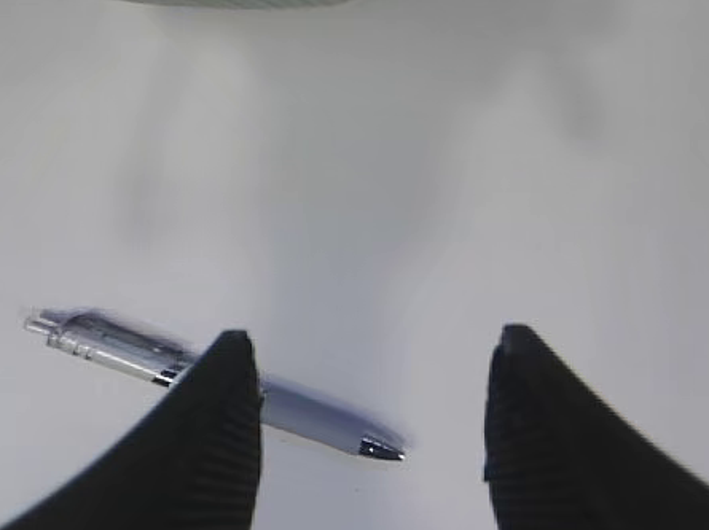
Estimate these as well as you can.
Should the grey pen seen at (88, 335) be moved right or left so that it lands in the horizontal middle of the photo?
right

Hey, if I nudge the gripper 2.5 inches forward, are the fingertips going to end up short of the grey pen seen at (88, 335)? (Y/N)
Y

